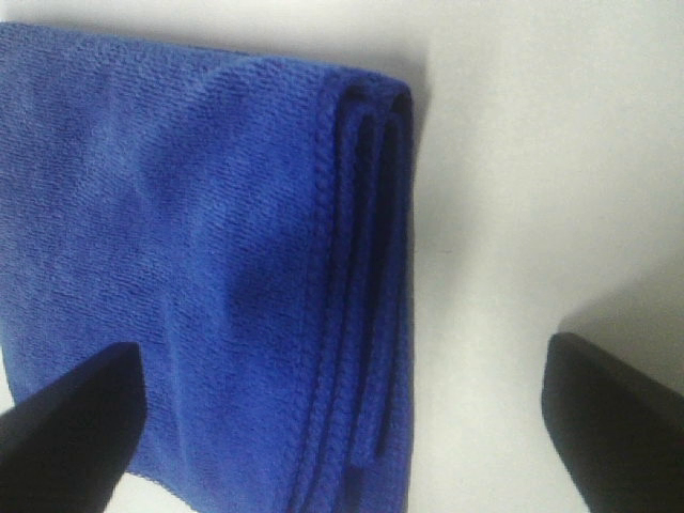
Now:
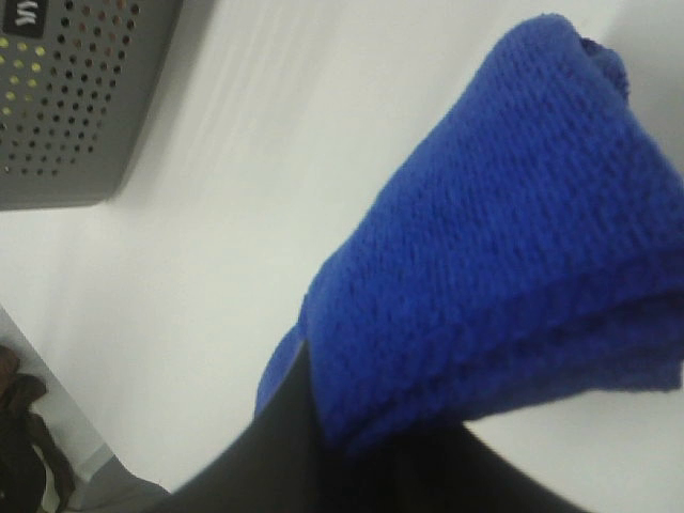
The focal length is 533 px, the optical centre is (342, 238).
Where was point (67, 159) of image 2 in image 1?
out of view
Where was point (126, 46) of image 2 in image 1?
out of view
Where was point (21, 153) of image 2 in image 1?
out of view
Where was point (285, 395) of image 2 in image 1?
on the gripper
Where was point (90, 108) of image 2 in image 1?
out of view
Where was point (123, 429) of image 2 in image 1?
out of view
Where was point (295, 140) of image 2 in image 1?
out of view
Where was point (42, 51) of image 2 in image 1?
out of view
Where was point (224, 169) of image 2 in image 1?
out of view
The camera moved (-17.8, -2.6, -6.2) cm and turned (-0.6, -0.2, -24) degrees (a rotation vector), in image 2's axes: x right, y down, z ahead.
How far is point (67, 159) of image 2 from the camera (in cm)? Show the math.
Same point in image 1: out of view, so can't triangulate
Depth by eye ≈ 38.1 cm
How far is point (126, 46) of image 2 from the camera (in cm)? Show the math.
Same point in image 1: out of view, so can't triangulate
Depth by eye ≈ 36.5 cm
